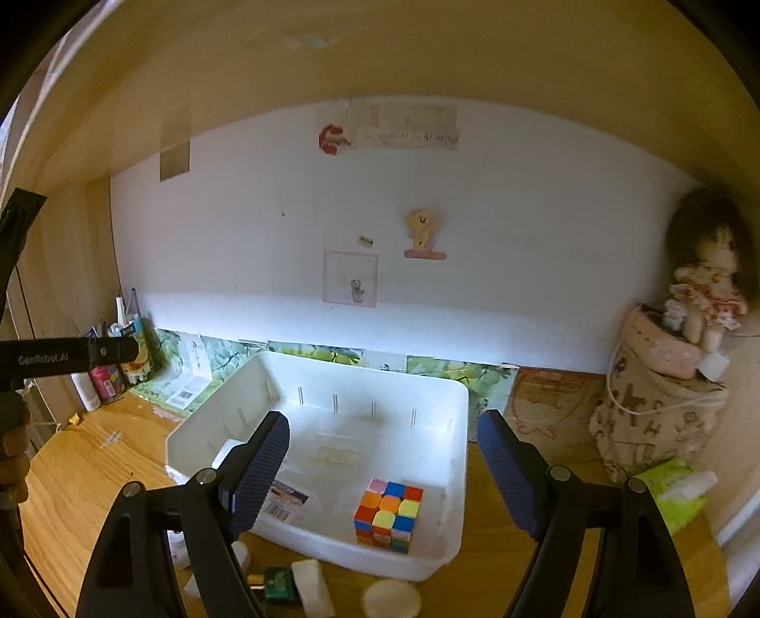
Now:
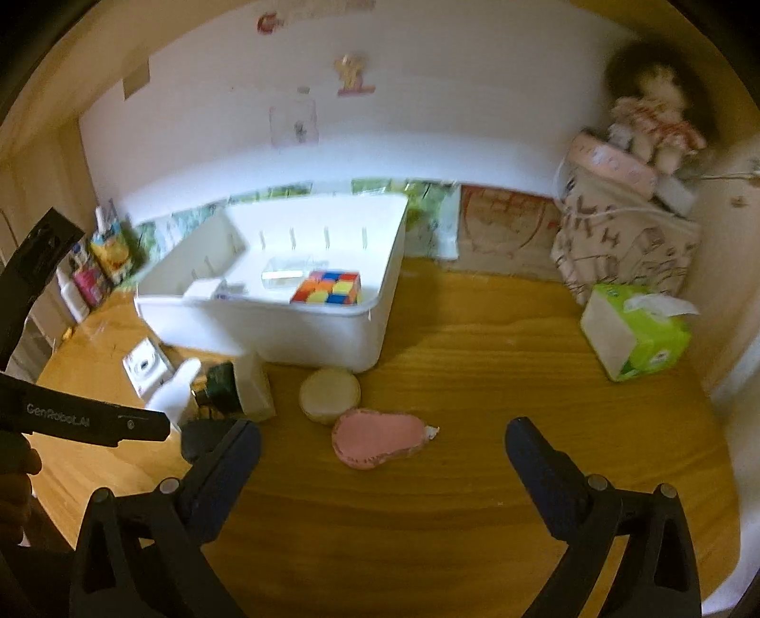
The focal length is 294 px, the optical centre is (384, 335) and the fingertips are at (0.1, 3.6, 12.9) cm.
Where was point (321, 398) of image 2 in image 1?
[388, 615]
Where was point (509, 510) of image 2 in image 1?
out of view
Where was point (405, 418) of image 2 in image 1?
out of view
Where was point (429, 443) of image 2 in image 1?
out of view
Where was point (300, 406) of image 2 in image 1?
[363, 611]
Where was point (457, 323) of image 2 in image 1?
[506, 522]
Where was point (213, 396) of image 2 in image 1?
[273, 599]
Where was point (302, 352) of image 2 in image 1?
[367, 568]
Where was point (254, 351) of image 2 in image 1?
[310, 554]
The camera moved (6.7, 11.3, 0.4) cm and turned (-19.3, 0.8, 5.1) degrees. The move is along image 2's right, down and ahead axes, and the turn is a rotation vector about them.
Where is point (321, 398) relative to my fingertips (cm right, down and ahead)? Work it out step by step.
Same point in image 1: (388, 615)
Lens distortion: too large to triangulate
Depth by eye ≈ 23.3 cm
Right of the camera ≈ -5.1 cm
Down from the camera ≈ 5.1 cm
Offset = (right, down, depth) − fingertips = (-5.1, 5.1, 23.3) − (0.1, 3.6, 12.9) = (-5.2, 1.5, 10.4) cm
Would closing now pinch that exact spot? no
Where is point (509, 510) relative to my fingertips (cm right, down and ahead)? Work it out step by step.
Same point in image 1: out of view, so can't triangulate
Depth by eye ≈ 17.2 cm
Right of the camera ≈ 9.1 cm
Down from the camera ≈ 12.7 cm
Offset = (right, down, depth) − fingertips = (9.1, 12.7, 17.2) − (0.1, 3.6, 12.9) = (9.0, 9.1, 4.3) cm
Would closing now pinch that exact spot? no
